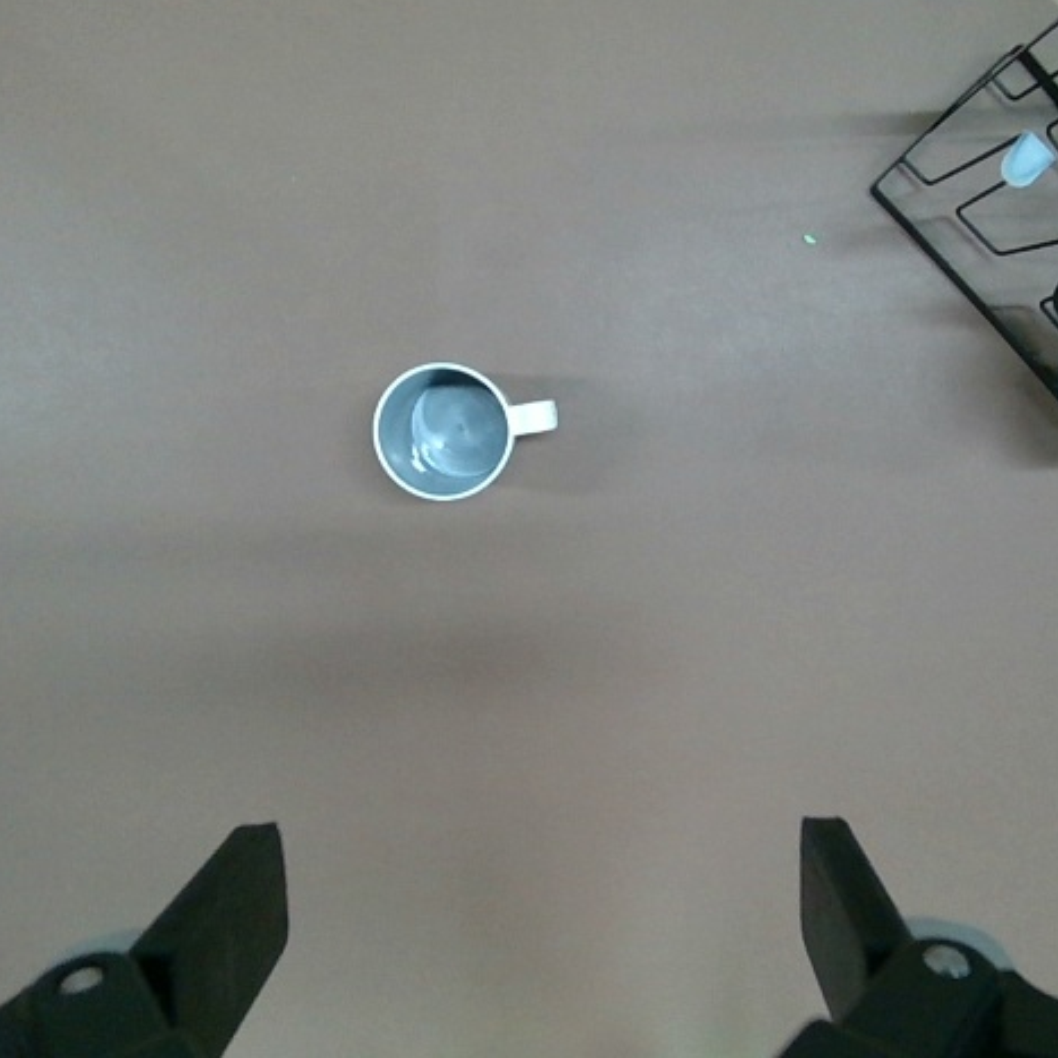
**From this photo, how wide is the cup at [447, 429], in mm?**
The cup at [447, 429] measures 94mm across.

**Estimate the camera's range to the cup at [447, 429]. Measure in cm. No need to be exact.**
The estimated depth of the cup at [447, 429] from the camera is 61cm.

